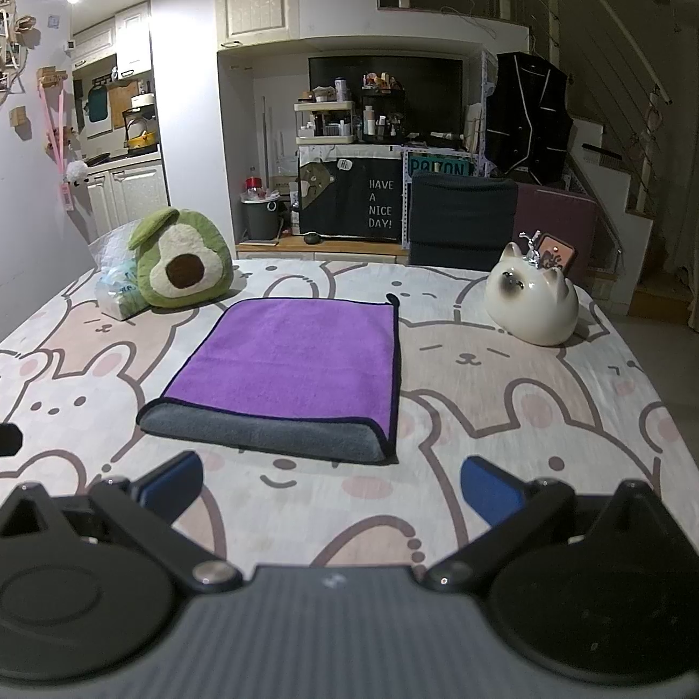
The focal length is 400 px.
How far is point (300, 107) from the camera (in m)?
1.901
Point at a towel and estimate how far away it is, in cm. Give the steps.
Pixel: (291, 370)
Edges: (180, 367), (401, 381)
Apparent size = √((401 - 180)² + (381 - 367)²) = 221 px
Actual size ≈ 29.8 cm
Distance from the camera = focal length · actual size / apparent size = 400 · 29.8 / 221 = 53.9 cm
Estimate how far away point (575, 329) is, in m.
0.592
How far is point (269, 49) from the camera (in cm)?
175.4
